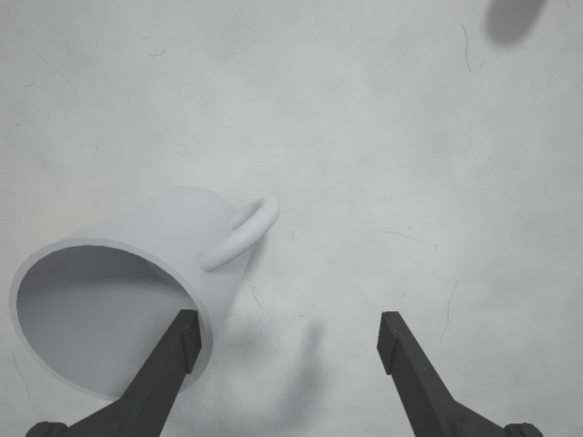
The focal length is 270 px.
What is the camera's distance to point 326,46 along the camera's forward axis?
0.155 m

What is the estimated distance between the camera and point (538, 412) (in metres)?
0.240

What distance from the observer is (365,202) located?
0.183 metres

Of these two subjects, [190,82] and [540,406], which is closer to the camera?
[190,82]

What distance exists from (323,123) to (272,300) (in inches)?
5.29

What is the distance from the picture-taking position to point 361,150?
17.3 cm

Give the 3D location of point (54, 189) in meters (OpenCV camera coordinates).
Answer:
(-0.161, -0.019, 0.189)

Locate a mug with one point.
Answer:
[128, 296]

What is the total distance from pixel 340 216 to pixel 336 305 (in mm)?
74

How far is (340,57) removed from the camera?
0.513 feet

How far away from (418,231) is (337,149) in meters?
0.081

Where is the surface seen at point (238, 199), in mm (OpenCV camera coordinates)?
(-36, -13, 186)

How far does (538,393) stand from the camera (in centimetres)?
23.3

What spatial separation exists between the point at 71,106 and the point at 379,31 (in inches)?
7.49

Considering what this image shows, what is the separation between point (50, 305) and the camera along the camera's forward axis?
12.7 cm

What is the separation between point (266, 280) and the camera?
206 millimetres

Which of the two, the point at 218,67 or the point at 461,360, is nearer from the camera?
the point at 218,67
